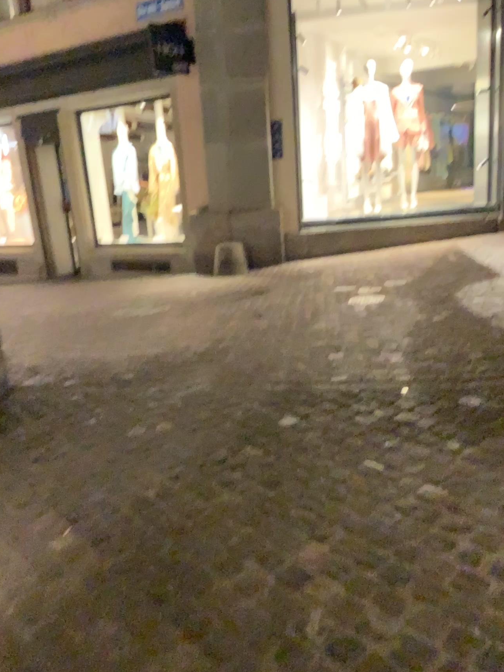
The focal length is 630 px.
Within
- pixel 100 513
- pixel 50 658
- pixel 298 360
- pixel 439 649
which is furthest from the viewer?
pixel 298 360

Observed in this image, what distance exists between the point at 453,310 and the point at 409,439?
1849 millimetres

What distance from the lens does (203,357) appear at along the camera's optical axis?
13.3ft

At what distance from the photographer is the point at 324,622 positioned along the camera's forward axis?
169 centimetres

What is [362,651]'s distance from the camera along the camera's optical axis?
1.58 m

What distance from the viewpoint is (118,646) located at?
173cm

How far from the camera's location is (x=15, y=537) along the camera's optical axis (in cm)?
231

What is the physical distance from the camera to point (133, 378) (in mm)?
3832

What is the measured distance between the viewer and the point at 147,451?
280cm

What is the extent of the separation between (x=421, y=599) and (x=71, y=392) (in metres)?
2.53

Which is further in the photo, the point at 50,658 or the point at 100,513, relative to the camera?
the point at 100,513

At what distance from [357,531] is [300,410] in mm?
1026

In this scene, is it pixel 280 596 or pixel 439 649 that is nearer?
pixel 439 649

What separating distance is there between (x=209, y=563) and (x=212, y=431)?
0.96 m

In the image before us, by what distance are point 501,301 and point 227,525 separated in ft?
9.31

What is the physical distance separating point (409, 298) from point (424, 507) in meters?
2.70

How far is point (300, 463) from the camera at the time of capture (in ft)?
8.25

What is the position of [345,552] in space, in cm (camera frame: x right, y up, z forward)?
(29, -67, 195)

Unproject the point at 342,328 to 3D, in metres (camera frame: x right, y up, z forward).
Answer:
(0.60, 0.05, 4.21)

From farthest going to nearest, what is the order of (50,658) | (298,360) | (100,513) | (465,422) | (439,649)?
(298,360) > (465,422) > (100,513) > (50,658) > (439,649)

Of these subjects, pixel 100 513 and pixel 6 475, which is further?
pixel 6 475

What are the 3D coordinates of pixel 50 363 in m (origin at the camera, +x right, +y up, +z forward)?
(-1.34, -0.18, 4.19)

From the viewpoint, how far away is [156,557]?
6.77ft
